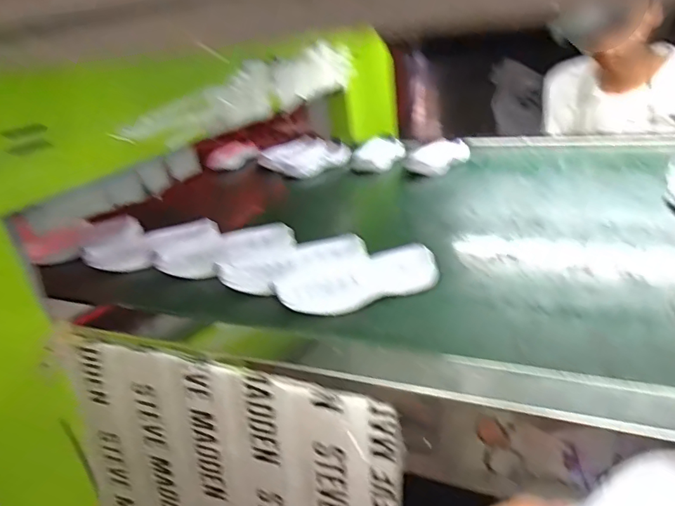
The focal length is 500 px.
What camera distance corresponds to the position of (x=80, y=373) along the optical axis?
0.495m

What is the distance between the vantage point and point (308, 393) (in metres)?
0.384

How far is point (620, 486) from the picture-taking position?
23.2 cm

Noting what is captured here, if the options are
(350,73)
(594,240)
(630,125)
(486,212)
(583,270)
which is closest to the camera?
(583,270)

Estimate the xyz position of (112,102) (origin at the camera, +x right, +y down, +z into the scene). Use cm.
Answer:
(-23.2, -15.5, 54.2)

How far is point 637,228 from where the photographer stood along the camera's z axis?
548 millimetres

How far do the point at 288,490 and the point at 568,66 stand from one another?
1306 millimetres

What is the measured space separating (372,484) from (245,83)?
1.885 feet

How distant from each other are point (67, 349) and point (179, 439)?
140 mm

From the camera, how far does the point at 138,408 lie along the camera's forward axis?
47.8 cm

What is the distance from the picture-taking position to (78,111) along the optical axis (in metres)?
0.492

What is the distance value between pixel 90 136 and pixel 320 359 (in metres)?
0.334

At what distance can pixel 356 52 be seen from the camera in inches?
40.87

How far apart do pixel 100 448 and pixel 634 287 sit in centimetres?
54.2

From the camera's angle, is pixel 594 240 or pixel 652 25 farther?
pixel 652 25

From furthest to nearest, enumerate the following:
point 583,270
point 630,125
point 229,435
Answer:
point 630,125 > point 583,270 > point 229,435

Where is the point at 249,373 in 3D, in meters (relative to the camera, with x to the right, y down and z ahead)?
(-0.072, 0.099, 0.411)

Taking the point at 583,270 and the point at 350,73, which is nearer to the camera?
the point at 583,270

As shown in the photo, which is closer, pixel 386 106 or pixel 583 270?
pixel 583 270

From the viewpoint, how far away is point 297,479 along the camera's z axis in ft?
1.356

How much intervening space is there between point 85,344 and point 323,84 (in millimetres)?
653

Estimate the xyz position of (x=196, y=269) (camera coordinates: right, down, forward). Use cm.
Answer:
(-16.3, 2.0, 59.4)

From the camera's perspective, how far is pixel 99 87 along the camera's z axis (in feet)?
1.670
